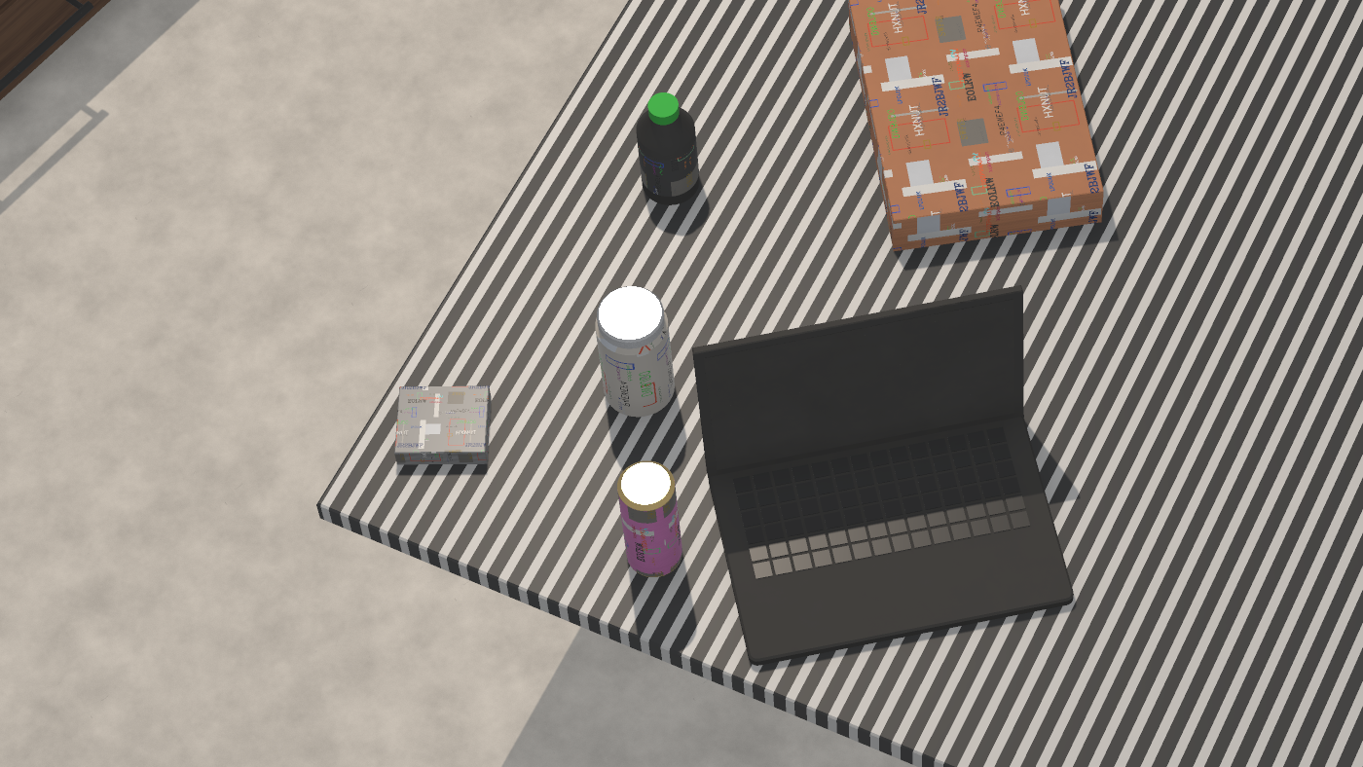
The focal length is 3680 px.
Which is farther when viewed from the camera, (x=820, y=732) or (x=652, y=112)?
(x=820, y=732)

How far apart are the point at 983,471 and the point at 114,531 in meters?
1.197

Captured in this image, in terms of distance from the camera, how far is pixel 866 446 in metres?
3.509

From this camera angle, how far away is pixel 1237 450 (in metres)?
3.498

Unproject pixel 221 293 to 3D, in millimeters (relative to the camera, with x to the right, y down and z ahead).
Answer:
(-550, -108, 4391)

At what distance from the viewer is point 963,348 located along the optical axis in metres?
3.420

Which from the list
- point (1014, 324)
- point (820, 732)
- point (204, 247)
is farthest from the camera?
point (204, 247)

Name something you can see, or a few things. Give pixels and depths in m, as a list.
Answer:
- bottle (667, 151): 3.607 m
- laptop (878, 476): 3.490 m

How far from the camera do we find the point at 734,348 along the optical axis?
336.0 cm

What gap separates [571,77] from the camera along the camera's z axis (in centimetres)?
453.1

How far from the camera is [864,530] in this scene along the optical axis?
3.459 m

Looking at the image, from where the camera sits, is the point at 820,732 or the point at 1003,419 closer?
the point at 1003,419

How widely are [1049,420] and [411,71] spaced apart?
1.303 m

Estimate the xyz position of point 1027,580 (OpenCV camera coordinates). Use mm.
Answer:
(322, 184, 3423)

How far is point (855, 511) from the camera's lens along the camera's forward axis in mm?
3471

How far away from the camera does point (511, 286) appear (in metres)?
3.643

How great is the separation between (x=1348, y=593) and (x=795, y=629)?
514 millimetres

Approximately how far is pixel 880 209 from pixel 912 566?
414mm
